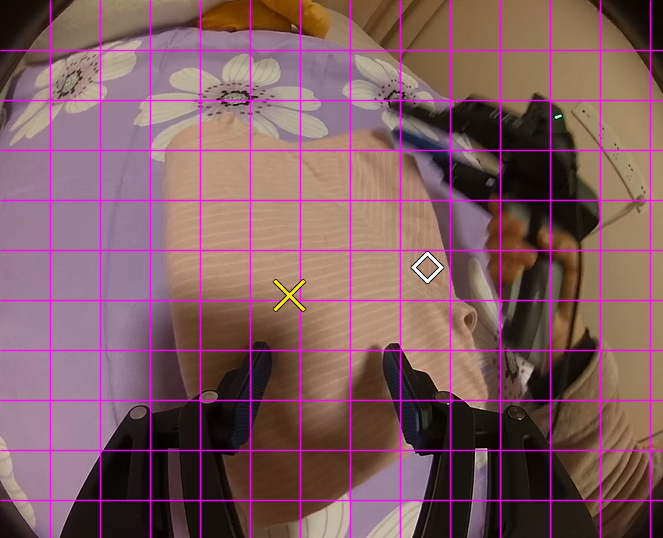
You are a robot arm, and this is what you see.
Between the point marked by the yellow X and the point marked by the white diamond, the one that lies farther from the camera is the point marked by the white diamond.
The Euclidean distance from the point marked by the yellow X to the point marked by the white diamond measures 0.112 metres.
